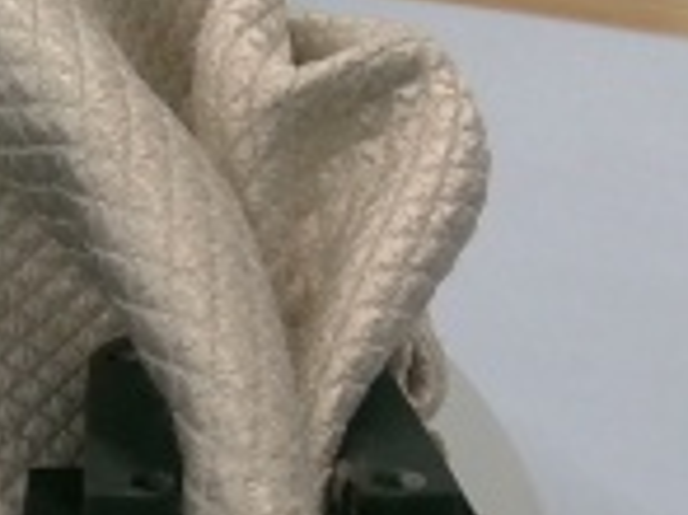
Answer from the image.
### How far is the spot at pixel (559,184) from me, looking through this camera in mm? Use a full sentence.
The spot at pixel (559,184) appears at a camera distance of 409 mm.

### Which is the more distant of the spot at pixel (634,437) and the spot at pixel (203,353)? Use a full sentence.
Of the two, the spot at pixel (634,437) and the spot at pixel (203,353), the farther is the spot at pixel (634,437).

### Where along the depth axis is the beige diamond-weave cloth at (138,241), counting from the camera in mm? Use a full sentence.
The photo places the beige diamond-weave cloth at (138,241) at a depth of 85 mm.

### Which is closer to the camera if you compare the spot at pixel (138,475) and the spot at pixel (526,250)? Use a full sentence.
Looking at the spot at pixel (138,475) and the spot at pixel (526,250), the camera sits closer to the spot at pixel (138,475).

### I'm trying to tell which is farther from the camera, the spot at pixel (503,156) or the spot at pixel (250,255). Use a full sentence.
For the spot at pixel (503,156) versus the spot at pixel (250,255), the deeper object is the spot at pixel (503,156).

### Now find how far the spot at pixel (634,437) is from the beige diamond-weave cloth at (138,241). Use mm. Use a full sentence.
The actual distance between the beige diamond-weave cloth at (138,241) and the spot at pixel (634,437) is close to 235 mm.

